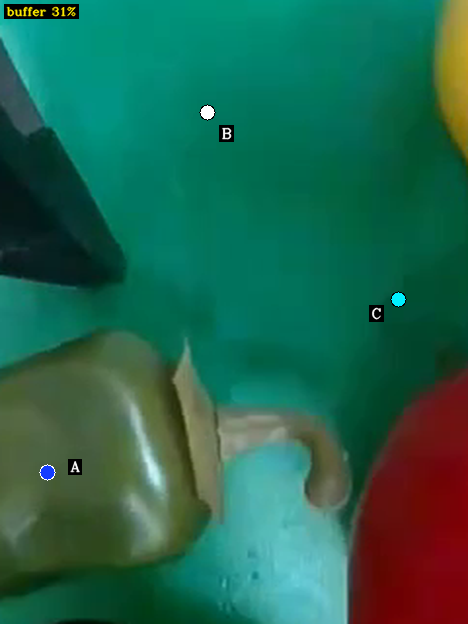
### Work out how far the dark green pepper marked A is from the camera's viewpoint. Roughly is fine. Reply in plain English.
The dark green pepper marked A sits 8 cm from the camera.

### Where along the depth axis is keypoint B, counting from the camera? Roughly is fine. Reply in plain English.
The distance between the lens and keypoint B is 11 cm.

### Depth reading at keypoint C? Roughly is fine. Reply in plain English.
Along the camera's viewing axis, keypoint C is 11 cm out.

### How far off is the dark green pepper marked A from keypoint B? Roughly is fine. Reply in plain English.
The distance of keypoint B from the dark green pepper marked A is about 7 cm.

